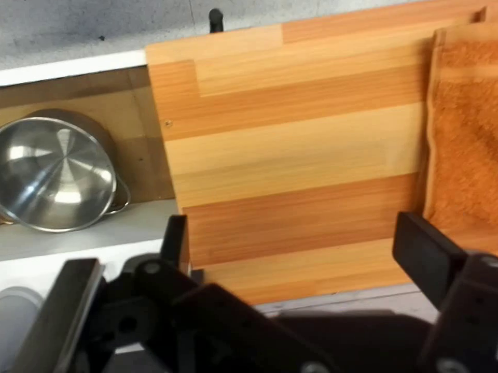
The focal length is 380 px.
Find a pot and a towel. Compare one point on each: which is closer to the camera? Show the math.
Pot: pixel (52, 180), depth ≈ 39.9 cm
Towel: pixel (494, 95), depth ≈ 29.5 cm
Comparison: 29.5 < 39.9
Closer: towel
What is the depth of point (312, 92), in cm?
30.3
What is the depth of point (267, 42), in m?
0.292
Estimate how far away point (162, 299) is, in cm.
10.0
